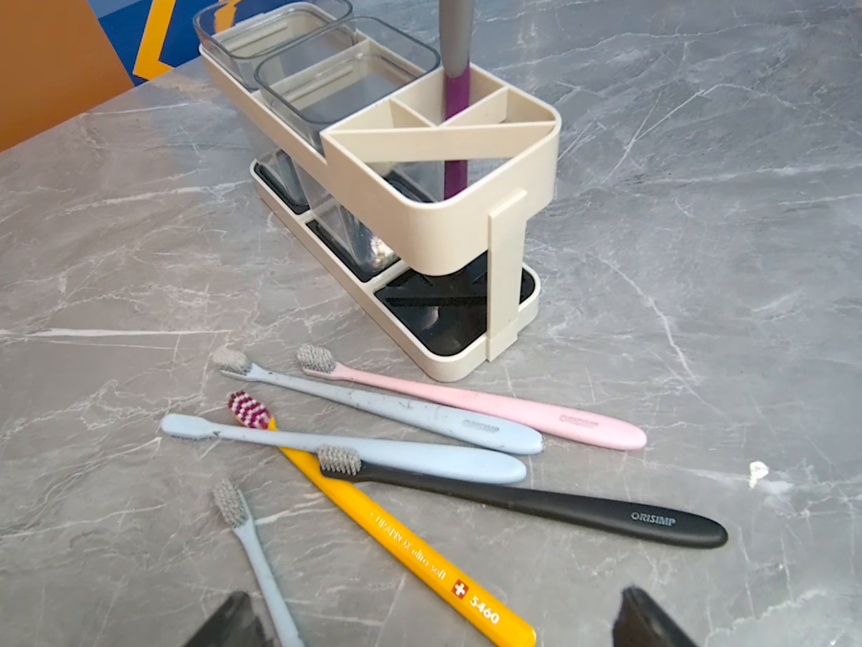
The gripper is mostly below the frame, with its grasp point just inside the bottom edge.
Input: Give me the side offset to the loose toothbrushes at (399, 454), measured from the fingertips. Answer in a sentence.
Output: Lining my fingers up with the loose toothbrushes takes a sideways move of 2.0 centimeters left.
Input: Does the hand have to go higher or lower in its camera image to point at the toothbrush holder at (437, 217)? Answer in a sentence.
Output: In the camera picture, the vertical way to aim at the toothbrush holder is up.
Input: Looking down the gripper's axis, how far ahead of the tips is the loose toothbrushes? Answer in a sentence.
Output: In the pointing direction, the distance still to close between the jaws and the loose toothbrushes is 12.8 centimeters.
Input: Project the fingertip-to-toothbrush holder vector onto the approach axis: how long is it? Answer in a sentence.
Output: In the pointing direction, the distance still to close between the jaws and the toothbrush holder is 12.1 centimeters.
